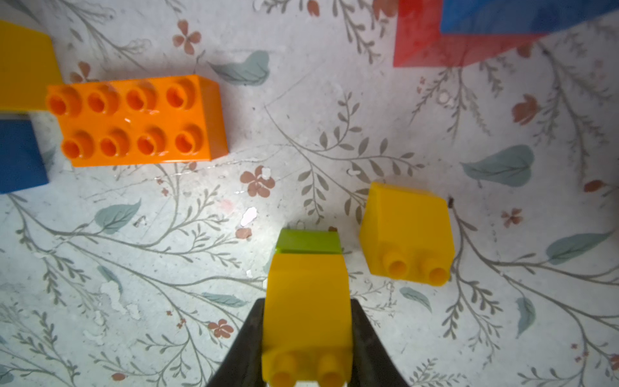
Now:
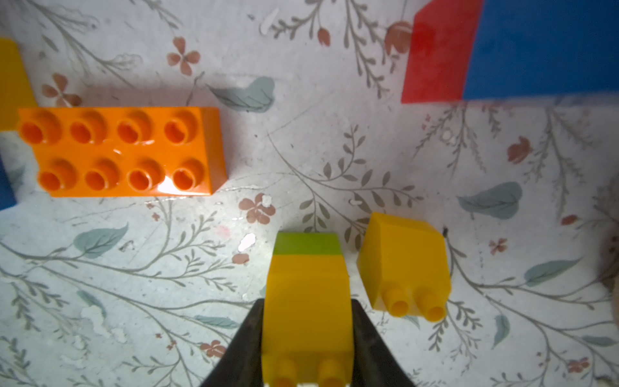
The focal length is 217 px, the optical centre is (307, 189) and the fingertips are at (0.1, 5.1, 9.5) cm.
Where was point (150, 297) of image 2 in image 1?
[161, 273]
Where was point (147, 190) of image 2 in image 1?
[153, 155]
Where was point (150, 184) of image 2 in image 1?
[155, 150]
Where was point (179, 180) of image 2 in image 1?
[179, 144]
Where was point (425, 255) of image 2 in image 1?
[425, 219]
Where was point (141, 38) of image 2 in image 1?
[150, 23]
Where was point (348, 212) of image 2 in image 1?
[346, 183]
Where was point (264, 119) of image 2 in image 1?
[261, 92]
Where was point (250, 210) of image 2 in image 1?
[251, 183]
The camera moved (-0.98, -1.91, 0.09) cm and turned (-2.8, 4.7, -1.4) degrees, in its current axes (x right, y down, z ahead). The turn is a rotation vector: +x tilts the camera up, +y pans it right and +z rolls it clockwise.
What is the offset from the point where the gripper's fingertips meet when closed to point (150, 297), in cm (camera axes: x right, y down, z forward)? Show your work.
In image 1: (161, 273)
Lens distortion: small
Without the rotation = (161, 273) rotated by (2.8, -4.7, 1.4) degrees = (135, 262)
Disparity in y = 262 − 297 = -35 px
Pixels from centre = 262 − 189 = 73 px
Depth = (focal length × move down − pixels from centre × move ahead) ÷ disparity = (217 × (-1.91) − 73 × 0.09) ÷ (-35) = (-414.47 − 6.57) ÷ (-35) = -421.04 ÷ (-35) = 12.0 cm
Right of the camera ≈ -8.7 cm
Down from the camera ≈ 5.6 cm
From the fingertips = (right, down, depth) − fingertips = (-8.7, 5.6, 12.0) − (0.1, 5.1, 9.5) = (-8.8, 0.5, 2.5) cm
Between the fingers? no
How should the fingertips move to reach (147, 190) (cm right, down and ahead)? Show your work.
In image 1: (153, 155)
Lens distortion: small
Without the rotation = (153, 155) rotated by (2.8, -4.7, 1.4) degrees = (124, 137)
Disparity in y = 137 − 190 = -53 px
Pixels from centre = 137 − 189 = -52 px
Depth = (focal length × move down − pixels from centre × move ahead) ÷ disparity = (217 × (-1.91) − (-52) × 0.09) ÷ (-53) = (-414.47 − (-4.68)) ÷ (-53) = -409.79 ÷ (-53) = 7.7 cm
Right of the camera = (x − centre x) × depth ÷ focal length = (147 − 307) × 7.7 ÷ 217 = -5.7 cm
Down from the camera = (y − centre y) × depth ÷ focal length = (190 − 189) × 7.7 ÷ 217 = 0.0 cm
From the fingertips = (right, down, depth) − fingertips = (-5.7, 0.0, 7.7) − (0.1, 5.1, 9.5) = (-5.8, -5.1, -1.8) cm
Between the fingers? no
